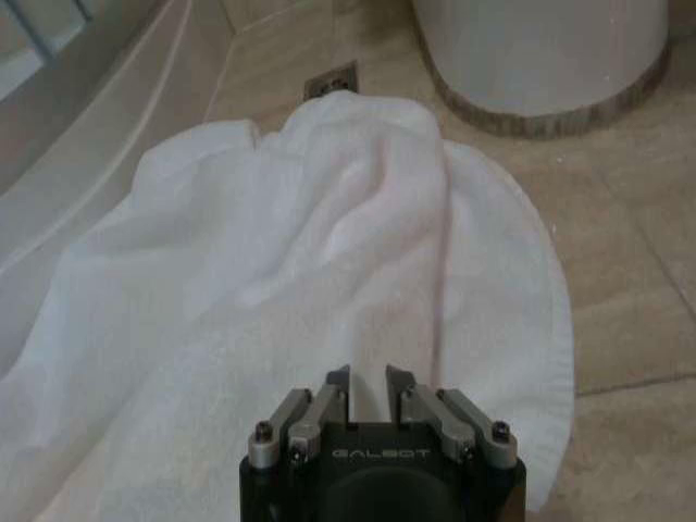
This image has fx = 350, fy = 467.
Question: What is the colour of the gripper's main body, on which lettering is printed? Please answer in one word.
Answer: Black

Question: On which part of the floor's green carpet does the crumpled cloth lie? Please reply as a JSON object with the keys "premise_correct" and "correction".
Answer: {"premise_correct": false, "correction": "The floor is not covered in green carpet; it is laid with beige or brown tiles."}

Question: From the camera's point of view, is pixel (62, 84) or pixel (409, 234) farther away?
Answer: Pixel (62, 84).

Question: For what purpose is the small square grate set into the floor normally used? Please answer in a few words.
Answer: Draining water from the floor

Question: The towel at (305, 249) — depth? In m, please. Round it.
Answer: 0.33 metres.

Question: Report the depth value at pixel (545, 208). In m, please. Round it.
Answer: 0.37 metres.

